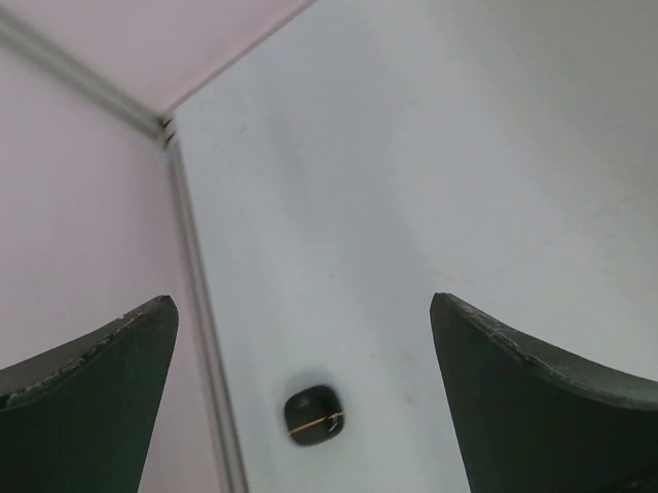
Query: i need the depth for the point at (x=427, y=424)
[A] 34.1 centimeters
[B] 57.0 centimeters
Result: A
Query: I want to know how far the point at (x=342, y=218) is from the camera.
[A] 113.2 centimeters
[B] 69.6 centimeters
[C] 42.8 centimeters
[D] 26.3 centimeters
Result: C
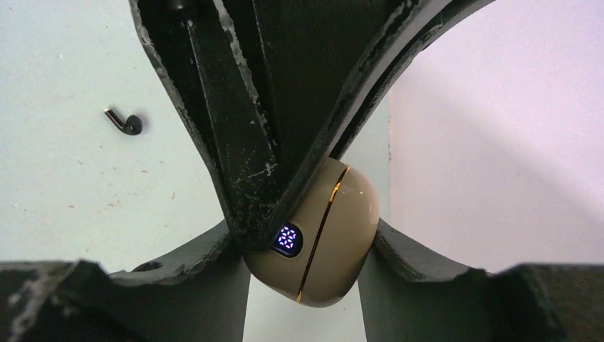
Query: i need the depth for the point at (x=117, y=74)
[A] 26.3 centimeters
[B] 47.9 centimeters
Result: A
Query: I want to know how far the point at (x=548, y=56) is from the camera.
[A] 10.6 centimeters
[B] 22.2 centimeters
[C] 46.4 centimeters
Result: C
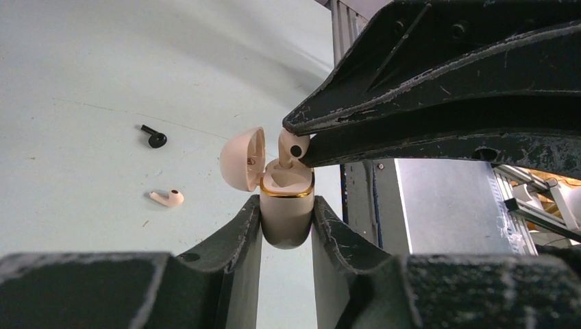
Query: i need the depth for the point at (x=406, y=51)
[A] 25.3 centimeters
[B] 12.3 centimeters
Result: B
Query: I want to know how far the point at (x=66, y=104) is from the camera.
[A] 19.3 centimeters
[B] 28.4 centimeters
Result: B
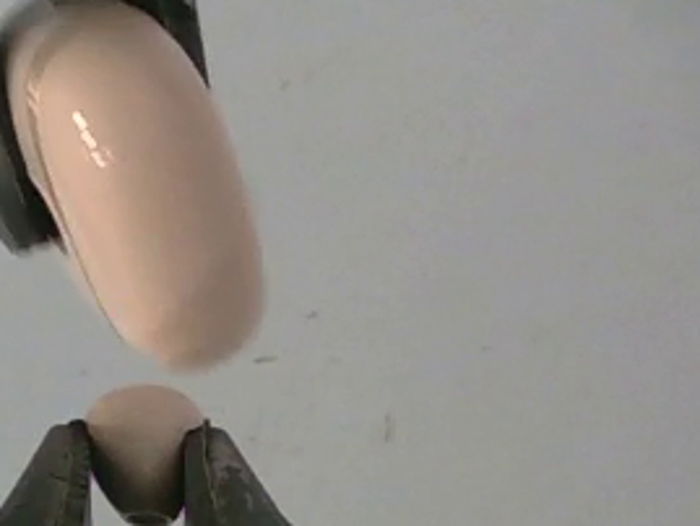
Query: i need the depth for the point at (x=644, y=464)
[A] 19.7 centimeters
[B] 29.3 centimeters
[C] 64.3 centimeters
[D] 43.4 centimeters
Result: B
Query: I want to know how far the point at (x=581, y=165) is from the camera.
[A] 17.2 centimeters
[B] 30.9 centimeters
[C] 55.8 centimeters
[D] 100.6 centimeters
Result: B
